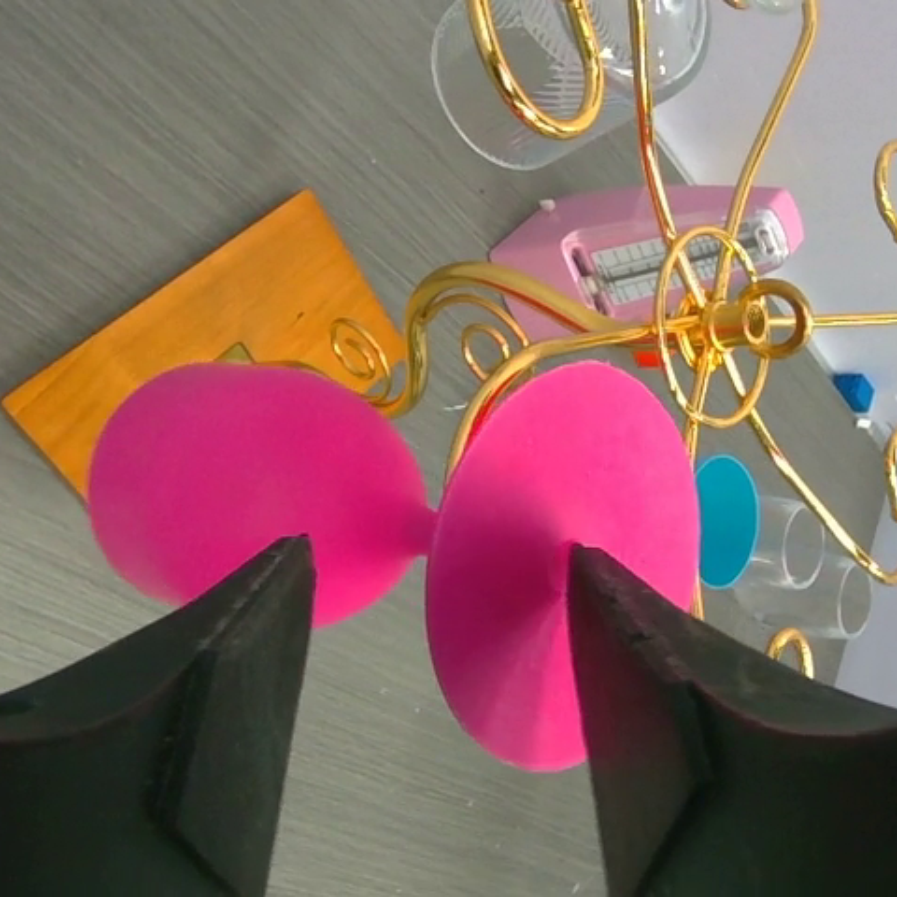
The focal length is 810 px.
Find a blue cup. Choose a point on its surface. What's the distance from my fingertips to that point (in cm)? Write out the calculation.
Where the fingertips would meet: at (433, 550), depth ≈ 14.9 cm
Blue cup: at (727, 494), depth ≈ 53.6 cm
Forward = object depth - fingertip depth = 53.6 - 14.9 = 38.7 cm
Right of the fingertips ≈ 18.7 cm
Down from the fingertips ≈ 1.1 cm
Total distance = √(forward² + right² + down²) = √(38.7² + 18.7² + 1.1²) = 43.0 cm
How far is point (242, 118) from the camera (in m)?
0.473
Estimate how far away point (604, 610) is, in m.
0.107
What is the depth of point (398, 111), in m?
0.544
